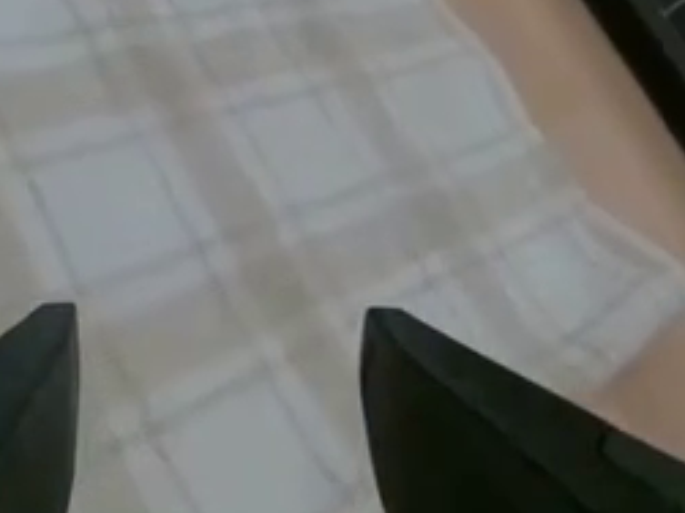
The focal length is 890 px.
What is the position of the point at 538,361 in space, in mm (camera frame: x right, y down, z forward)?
(61, 34, 315)

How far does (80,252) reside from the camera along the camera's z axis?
0.713ft

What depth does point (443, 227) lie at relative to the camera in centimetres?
31.6

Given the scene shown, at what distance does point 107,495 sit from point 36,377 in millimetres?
128

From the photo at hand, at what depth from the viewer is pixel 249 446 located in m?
0.227

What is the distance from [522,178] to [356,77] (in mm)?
80

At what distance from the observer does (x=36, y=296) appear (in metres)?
0.204

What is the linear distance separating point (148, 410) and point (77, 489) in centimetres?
2.7

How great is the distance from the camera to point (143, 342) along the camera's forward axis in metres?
0.219

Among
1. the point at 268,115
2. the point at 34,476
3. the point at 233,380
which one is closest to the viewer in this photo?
the point at 34,476

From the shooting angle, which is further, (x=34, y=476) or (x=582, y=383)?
(x=582, y=383)

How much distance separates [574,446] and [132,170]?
0.182m

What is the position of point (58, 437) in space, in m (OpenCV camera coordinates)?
(-0.028, 0.018, 0.086)

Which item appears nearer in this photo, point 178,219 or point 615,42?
point 178,219

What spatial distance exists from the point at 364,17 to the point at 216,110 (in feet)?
0.321

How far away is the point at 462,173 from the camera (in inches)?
13.27

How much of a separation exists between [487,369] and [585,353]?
0.820ft

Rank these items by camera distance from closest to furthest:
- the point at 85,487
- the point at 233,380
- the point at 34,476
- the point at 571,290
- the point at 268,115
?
the point at 34,476 → the point at 85,487 → the point at 233,380 → the point at 268,115 → the point at 571,290

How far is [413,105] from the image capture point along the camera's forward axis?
336mm

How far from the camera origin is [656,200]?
16.49 inches

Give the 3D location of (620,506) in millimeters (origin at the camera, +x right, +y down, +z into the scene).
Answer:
(18, 17, 68)

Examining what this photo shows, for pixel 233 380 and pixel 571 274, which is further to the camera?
pixel 571 274

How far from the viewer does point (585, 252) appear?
1.190 ft
